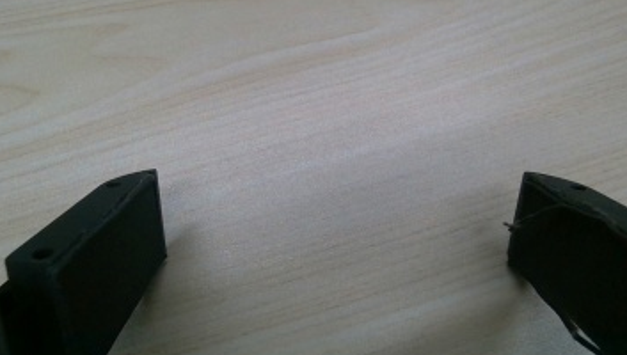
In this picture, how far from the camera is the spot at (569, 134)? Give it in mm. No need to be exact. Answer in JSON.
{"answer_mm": 119}
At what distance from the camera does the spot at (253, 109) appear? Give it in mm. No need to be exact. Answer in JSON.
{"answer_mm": 121}
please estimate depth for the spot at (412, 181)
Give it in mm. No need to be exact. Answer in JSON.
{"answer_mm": 111}
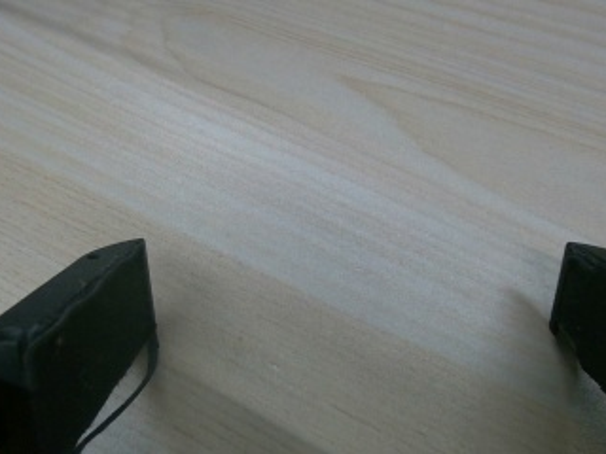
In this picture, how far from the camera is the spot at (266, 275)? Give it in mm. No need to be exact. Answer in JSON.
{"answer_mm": 104}
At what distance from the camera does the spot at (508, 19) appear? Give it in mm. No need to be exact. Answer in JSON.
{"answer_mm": 145}
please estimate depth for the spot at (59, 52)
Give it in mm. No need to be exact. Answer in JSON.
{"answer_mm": 143}
